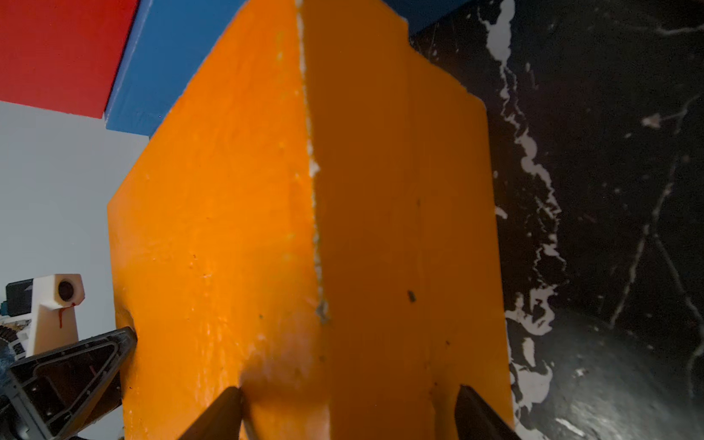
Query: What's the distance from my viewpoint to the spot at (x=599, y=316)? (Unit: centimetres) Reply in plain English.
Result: From the viewpoint of this photo, the spot at (x=599, y=316) is 11.1 centimetres away.
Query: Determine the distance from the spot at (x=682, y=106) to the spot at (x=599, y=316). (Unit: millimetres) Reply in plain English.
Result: The vector from the spot at (x=682, y=106) to the spot at (x=599, y=316) has a length of 74 millimetres.
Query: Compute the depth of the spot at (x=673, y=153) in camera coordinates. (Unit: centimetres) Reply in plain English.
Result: The camera is separated from the spot at (x=673, y=153) by 10.1 centimetres.
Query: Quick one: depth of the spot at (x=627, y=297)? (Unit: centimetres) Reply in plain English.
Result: The spot at (x=627, y=297) lies at roughly 10.6 centimetres from the camera.
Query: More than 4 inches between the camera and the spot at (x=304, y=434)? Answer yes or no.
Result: No
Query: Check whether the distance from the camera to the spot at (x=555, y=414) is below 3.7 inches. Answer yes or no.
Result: No
